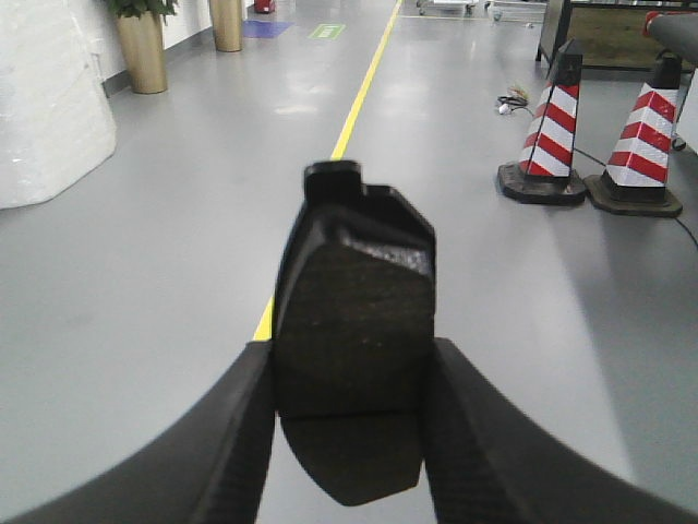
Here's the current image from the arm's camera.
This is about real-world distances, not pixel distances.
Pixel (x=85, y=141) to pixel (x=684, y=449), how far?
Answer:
roughly 2.63 meters
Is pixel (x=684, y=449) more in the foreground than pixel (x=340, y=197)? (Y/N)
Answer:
N.
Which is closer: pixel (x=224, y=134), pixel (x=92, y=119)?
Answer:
Pixel (x=92, y=119) is closer.
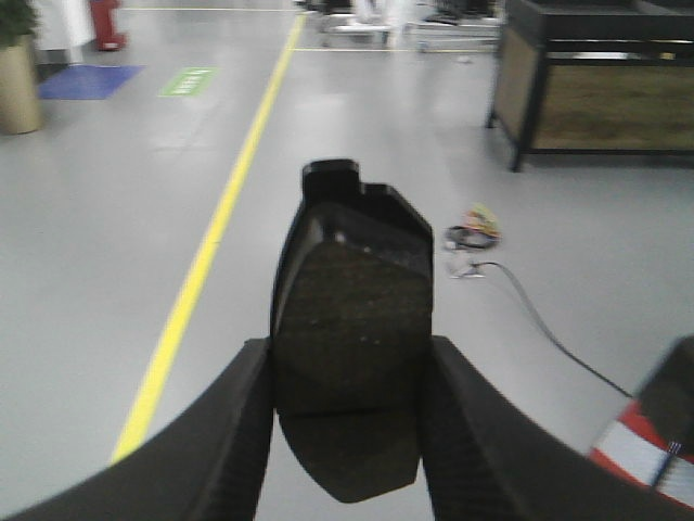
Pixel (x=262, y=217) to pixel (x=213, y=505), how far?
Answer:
roughly 2.20 meters
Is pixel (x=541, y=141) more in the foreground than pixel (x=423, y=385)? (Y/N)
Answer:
N.
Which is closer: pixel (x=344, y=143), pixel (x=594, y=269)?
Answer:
Pixel (x=594, y=269) is closer.
